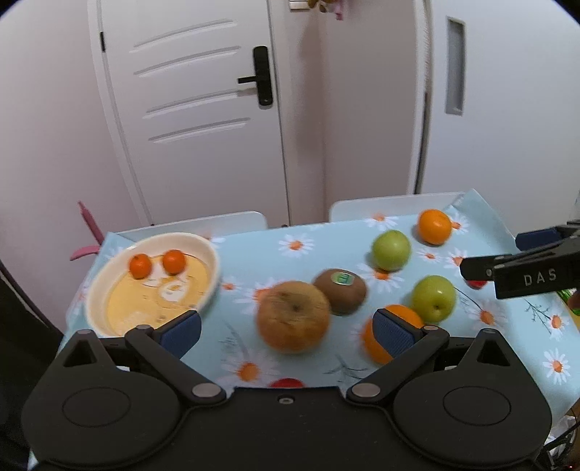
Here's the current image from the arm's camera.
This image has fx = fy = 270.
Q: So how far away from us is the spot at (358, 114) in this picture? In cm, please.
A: 67.8cm
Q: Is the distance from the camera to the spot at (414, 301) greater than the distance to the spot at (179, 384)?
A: yes
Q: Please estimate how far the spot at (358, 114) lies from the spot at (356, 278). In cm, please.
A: 58.1cm
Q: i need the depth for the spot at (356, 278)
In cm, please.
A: 29.1cm
